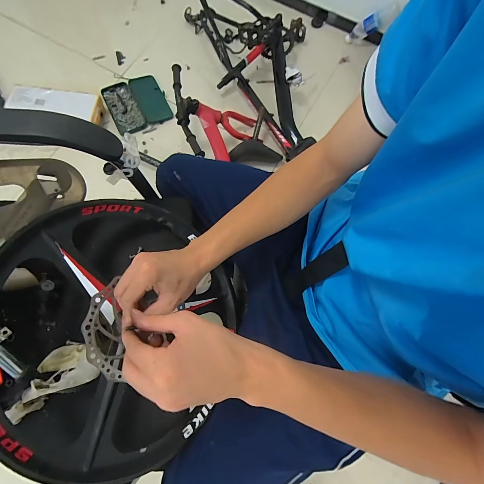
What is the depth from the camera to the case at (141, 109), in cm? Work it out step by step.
Edges: (110, 115), (164, 94)
Real size parallel to the image plane ≈ 25.0 cm
Apparent size = sqrt((164 - 110)^2 + (115 - 94)^2) = 58 px
Focal length ≈ 270 px
Depth = focal length * real size / apparent size = 270 * 25.0 / 58 = 116.4 cm
